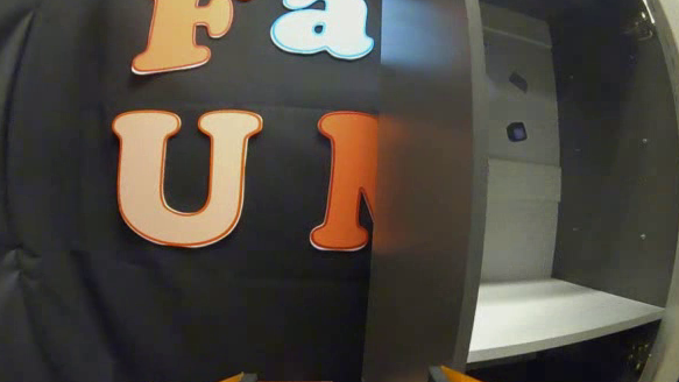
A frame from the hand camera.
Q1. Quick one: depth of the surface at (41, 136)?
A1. 0.617 m

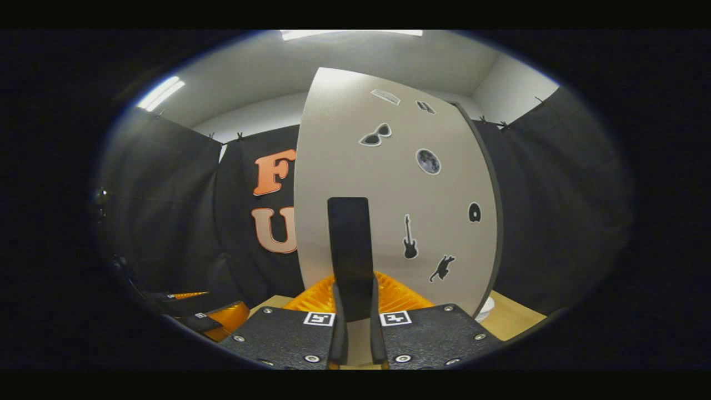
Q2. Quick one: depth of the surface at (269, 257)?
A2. 0.924 m

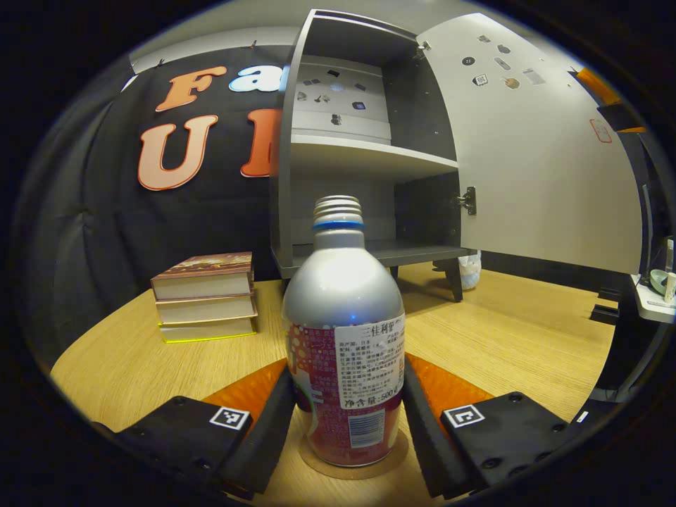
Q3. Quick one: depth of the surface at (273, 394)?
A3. 0.088 m

